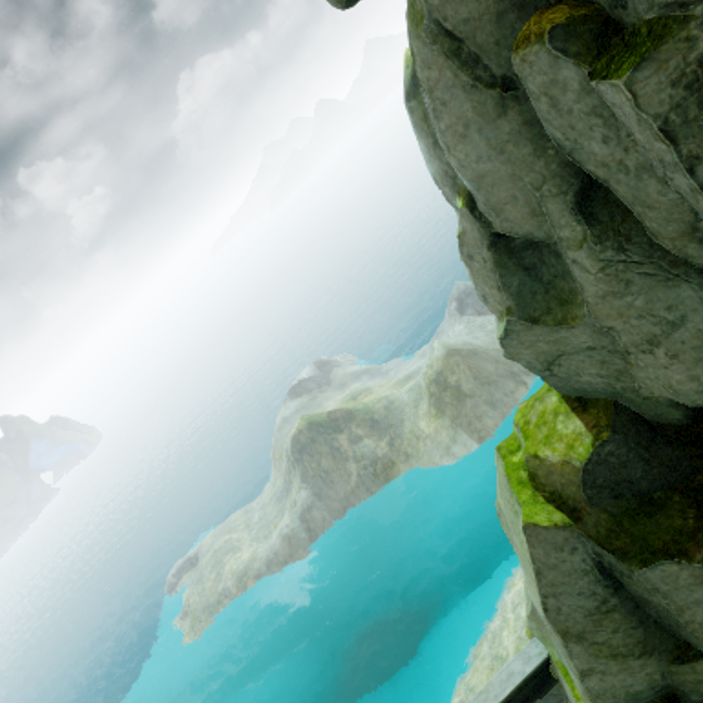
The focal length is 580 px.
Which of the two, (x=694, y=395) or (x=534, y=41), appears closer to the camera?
(x=534, y=41)

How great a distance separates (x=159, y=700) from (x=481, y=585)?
31.9 metres

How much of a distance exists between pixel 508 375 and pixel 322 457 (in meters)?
17.4

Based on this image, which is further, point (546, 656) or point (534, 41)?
point (546, 656)

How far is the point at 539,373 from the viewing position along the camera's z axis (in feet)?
36.8

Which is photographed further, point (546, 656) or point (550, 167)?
point (546, 656)

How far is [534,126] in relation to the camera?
720 centimetres

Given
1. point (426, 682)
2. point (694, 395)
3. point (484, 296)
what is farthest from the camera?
point (426, 682)

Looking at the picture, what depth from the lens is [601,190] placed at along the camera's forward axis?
7470mm

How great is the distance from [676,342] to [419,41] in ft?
16.8

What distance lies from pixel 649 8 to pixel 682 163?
1.29 meters

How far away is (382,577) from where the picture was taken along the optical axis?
4419cm

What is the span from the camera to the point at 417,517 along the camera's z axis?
4487 centimetres

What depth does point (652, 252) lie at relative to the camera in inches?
293

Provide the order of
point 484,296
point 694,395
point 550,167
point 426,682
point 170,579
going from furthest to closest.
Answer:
1. point 170,579
2. point 426,682
3. point 484,296
4. point 694,395
5. point 550,167

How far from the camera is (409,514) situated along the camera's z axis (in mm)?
45832

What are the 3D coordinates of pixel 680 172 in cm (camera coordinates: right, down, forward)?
(299, -160, 558)

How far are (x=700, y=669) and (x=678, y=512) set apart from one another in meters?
3.34

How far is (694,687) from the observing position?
11.2 m

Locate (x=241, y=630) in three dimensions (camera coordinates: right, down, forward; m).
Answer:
(-9.62, 24.63, 48.99)

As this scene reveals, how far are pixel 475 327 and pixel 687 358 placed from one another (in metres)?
44.7

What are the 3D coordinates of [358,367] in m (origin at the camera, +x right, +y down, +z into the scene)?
(0.81, 2.25, 69.00)

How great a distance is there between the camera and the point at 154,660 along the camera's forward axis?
52955 mm
